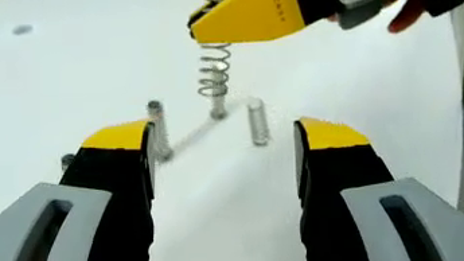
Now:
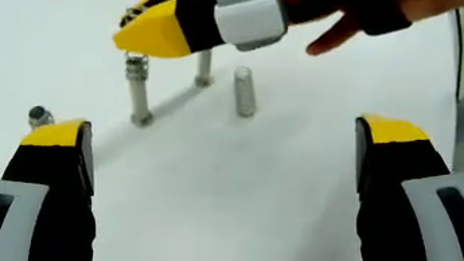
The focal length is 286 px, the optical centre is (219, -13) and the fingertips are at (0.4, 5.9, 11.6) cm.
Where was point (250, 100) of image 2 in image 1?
[264, 130]
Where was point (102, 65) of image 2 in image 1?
[120, 107]
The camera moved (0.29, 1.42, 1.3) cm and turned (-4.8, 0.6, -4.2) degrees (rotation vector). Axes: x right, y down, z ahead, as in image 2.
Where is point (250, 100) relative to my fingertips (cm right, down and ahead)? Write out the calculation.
In image 1: (264, 130)
Lens distortion: too large to triangulate
Estimated depth ≈ 22.3 cm
Right of the camera ≈ 2.6 cm
Down from the camera ≈ 9.4 cm
Offset = (right, down, depth) - fingertips = (2.6, 9.4, 22.3) - (0.4, 5.9, 11.6) = (2.2, 3.5, 10.7) cm
Would closing now pinch that exact spot? no
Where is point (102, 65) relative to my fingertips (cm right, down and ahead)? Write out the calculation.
In image 1: (120, 107)
Lens distortion: too large to triangulate
Estimated depth ≈ 25.5 cm
Right of the camera ≈ -11.3 cm
Down from the camera ≈ 7.5 cm
Offset = (right, down, depth) - fingertips = (-11.3, 7.5, 25.5) - (0.4, 5.9, 11.6) = (-11.7, 1.6, 13.9) cm
Would closing now pinch that exact spot? no
